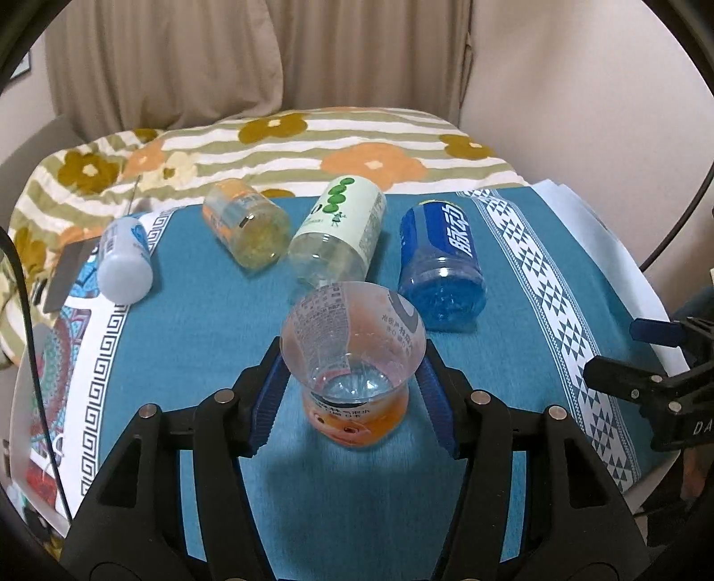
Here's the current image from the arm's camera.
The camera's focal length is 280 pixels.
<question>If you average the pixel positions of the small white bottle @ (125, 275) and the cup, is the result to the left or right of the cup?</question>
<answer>Left.</answer>
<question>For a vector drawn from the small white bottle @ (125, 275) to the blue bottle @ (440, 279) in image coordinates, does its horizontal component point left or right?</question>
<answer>Right.</answer>
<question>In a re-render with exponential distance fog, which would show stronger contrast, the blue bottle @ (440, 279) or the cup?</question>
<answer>The cup.</answer>
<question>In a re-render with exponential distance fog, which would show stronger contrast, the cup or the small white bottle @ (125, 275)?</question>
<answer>The cup.</answer>
